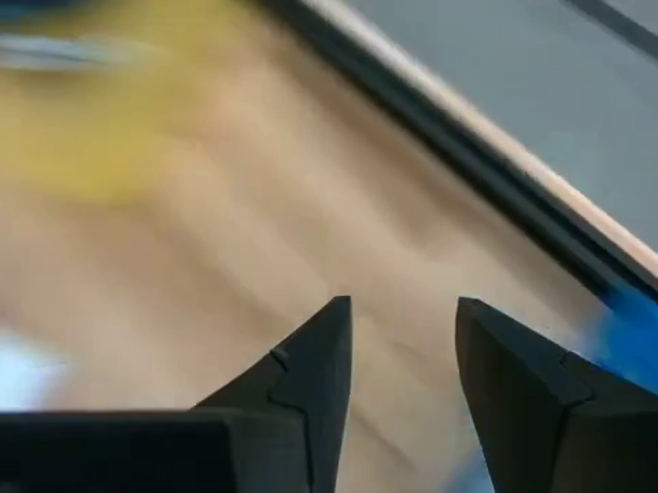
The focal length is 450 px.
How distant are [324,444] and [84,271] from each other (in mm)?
221

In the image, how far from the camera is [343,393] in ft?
0.288

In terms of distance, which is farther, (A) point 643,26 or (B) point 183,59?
(A) point 643,26

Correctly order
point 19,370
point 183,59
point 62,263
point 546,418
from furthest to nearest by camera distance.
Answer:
point 183,59
point 62,263
point 19,370
point 546,418

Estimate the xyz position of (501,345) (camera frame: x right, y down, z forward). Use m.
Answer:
(0.032, 0.019, 0.081)

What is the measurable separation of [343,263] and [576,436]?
0.182 metres

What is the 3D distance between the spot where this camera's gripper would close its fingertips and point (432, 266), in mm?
129

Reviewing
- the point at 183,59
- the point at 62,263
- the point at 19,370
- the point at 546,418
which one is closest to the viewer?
the point at 546,418

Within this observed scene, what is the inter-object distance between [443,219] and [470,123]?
0.056 meters

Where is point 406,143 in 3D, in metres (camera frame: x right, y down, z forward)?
(0.045, -0.060, 0.254)

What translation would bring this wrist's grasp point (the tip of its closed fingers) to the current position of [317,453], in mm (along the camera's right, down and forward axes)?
(-22, 14, -40)

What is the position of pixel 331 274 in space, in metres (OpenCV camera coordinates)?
(0.002, 0.015, 0.236)

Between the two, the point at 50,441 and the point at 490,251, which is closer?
the point at 50,441

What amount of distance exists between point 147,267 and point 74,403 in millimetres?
73

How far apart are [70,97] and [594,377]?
31.6 centimetres

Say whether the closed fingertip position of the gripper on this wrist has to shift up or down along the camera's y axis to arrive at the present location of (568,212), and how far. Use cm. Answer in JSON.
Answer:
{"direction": "up", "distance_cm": 3.5}

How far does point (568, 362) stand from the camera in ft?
0.230

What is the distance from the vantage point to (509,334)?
0.083 meters

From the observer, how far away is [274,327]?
0.757 feet

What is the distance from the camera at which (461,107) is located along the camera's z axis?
0.246 metres

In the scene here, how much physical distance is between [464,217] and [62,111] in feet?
0.809

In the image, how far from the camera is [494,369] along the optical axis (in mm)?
86

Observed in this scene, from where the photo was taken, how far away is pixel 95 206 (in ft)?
0.856

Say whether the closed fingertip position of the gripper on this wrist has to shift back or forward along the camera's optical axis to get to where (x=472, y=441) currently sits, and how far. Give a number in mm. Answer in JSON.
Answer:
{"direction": "forward", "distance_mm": 97}

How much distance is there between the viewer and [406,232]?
23.9 centimetres

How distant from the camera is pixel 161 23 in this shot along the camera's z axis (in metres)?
0.296
